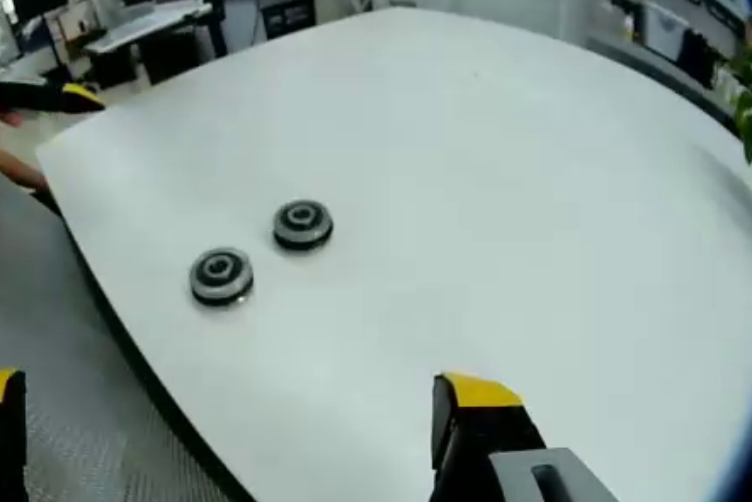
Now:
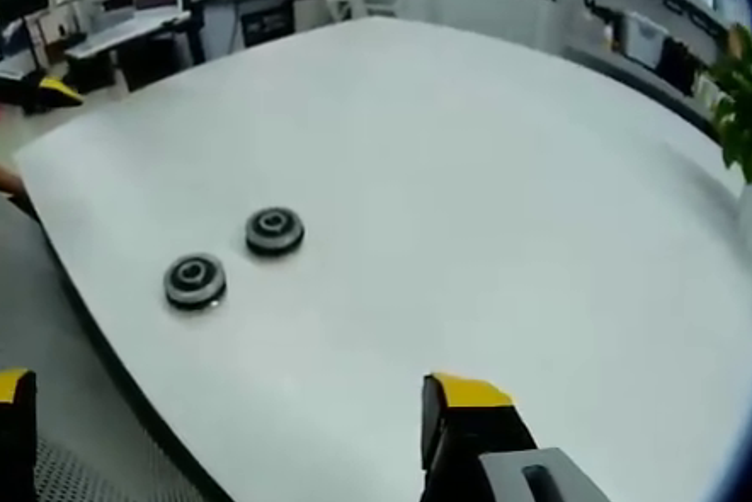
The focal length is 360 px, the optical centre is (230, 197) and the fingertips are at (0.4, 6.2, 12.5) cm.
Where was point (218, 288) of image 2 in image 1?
[245, 283]
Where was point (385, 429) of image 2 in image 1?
[406, 428]
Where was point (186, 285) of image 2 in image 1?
[212, 280]
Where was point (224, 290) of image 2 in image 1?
[251, 285]
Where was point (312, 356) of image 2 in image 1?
[339, 355]
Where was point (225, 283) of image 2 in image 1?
[252, 278]
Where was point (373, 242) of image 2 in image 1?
[401, 236]
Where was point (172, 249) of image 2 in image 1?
[198, 243]
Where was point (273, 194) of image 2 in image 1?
[299, 186]
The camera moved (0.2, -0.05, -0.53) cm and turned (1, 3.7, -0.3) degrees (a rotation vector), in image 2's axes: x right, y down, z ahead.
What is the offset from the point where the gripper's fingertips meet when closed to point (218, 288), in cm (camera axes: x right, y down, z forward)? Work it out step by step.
Match in image 1: (245, 283)
Lens distortion: small
With the camera's turn undone = (245, 283) rotated by (-1, -3.7, 0.3) degrees = (221, 290)
Parallax in x = 221 - 218 = 3 px, too small to triangulate
Depth ~ 22.8 cm
Right of the camera = (x - centre x) * depth / focal length = (218 - 230) * 22.8 / 360 = -0.8 cm
Down from the camera = (y - centre y) * depth / focal length = (288 - 197) * 22.8 / 360 = 5.8 cm
From the fingertips = (right, down, depth) - fingertips = (-0.8, 5.8, 22.8) - (0.4, 6.2, 12.5) = (-1.2, -0.4, 10.3) cm
Between the fingers? no
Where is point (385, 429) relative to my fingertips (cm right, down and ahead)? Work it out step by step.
Match in image 1: (406, 428)
Lens distortion: too large to triangulate
Depth ~ 14.8 cm
Right of the camera ~ 8.1 cm
Down from the camera ~ 12.2 cm
From the fingertips = (right, down, depth) - fingertips = (8.1, 12.2, 14.8) - (0.4, 6.2, 12.5) = (7.7, 6.0, 2.3) cm
Between the fingers? no
